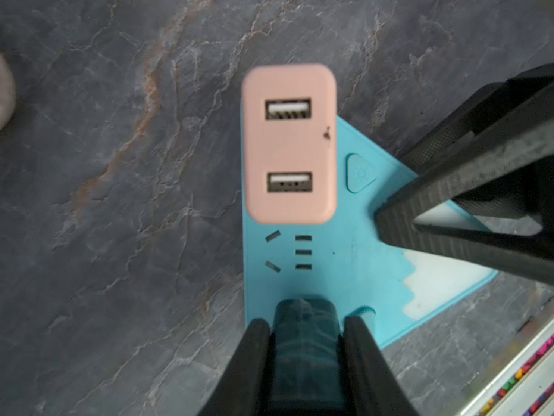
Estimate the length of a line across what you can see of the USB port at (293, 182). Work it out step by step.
True size ≈ 1.2 cm
Endpoints: (267, 182), (311, 182)
Size in pixels = 311 − 267 = 44 px
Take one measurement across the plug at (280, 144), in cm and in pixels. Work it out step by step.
True size ≈ 2.5 cm
Endpoints: (242, 145), (336, 143)
Size in pixels = √((336 − 242)² + (145 − 143)²) = 94 px
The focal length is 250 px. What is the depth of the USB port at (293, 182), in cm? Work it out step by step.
Distance from the camera = focal length × true size ÷ size in pixels = 250 × 1.2 ÷ 44 = 6.8 cm
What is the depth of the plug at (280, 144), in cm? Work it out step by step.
Distance from the camera = focal length × true size ÷ size in pixels = 250 × 2.5 ÷ 94 = 6.6 cm
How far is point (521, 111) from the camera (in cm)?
7.3
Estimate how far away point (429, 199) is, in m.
0.089
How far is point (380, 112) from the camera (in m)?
0.163
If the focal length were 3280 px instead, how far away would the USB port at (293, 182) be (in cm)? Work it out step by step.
Distance from the camera = focal length × true size ÷ size in pixels = 3280 × 1.2 ÷ 44 = 89.5 cm
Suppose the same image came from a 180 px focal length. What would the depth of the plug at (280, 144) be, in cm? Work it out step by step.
Distance from the camera = focal length × true size ÷ size in pixels = 180 × 2.5 ÷ 94 = 4.8 cm
